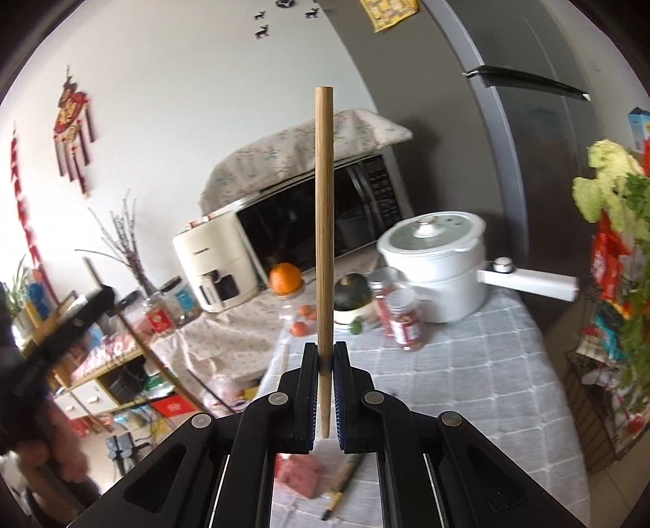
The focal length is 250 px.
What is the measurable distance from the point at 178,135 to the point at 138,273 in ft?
1.940

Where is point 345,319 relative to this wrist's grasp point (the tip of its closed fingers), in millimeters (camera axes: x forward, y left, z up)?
(419, -41, -37)

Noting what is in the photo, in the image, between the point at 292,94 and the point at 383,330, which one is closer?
the point at 383,330

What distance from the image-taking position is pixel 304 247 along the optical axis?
0.692m

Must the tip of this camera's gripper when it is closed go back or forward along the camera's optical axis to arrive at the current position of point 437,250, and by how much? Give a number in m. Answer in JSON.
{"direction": "forward", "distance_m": 0.269}

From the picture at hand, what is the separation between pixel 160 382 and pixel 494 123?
133.8cm

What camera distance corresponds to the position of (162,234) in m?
0.869

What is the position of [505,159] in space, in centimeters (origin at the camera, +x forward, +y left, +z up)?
(39.7, -39.7, 28.0)

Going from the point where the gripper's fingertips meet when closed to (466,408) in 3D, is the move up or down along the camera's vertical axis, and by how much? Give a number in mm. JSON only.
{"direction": "down", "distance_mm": 152}

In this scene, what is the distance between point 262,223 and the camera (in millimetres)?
640

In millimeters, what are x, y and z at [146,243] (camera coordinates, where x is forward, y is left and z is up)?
(864, 775, 185)

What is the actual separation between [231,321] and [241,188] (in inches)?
16.70

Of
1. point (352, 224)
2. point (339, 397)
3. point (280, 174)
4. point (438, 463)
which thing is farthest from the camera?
point (352, 224)

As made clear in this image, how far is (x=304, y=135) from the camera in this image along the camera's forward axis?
1.811 ft

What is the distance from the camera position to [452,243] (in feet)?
1.306

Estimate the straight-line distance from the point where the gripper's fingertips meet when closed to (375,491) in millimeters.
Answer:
281

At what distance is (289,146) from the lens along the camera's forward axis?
55.7 cm

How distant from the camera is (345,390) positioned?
0.288 feet

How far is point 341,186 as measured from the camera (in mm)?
637

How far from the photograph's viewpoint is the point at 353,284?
575 millimetres

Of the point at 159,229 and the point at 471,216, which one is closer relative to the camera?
the point at 471,216

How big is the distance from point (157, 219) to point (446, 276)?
104.8 centimetres

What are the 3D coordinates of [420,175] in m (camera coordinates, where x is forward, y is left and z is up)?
(0.795, -0.336, 0.397)

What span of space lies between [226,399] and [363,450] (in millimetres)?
797

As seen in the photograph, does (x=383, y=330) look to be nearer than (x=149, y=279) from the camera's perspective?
Yes

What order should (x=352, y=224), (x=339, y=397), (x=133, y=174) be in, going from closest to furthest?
1. (x=339, y=397)
2. (x=352, y=224)
3. (x=133, y=174)

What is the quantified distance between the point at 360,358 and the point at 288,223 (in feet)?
1.288
